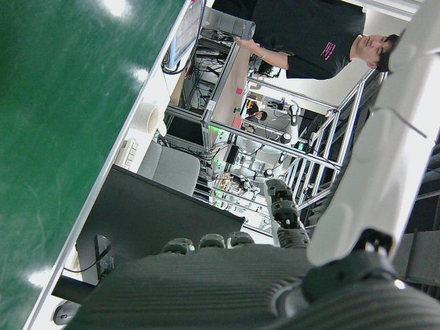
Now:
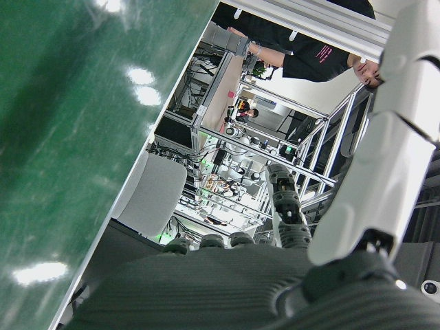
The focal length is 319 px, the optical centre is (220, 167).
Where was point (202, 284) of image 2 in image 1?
on the gripper
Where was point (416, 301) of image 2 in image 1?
on the gripper
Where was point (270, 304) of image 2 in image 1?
on the gripper
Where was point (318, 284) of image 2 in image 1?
on the gripper
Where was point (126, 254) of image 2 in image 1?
[147, 204]
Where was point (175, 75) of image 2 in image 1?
out of view
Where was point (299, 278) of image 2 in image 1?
on the gripper
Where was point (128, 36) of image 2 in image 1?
out of view
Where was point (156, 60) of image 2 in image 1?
out of view
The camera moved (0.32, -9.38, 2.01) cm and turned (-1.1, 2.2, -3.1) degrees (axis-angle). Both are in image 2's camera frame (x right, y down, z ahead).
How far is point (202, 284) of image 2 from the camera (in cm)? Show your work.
Same point in image 1: it moves with the camera, so can't triangulate
Estimated depth ≈ 8.3 cm
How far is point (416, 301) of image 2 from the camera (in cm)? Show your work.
Same point in image 1: it moves with the camera, so can't triangulate
Estimated depth ≈ 6.4 cm
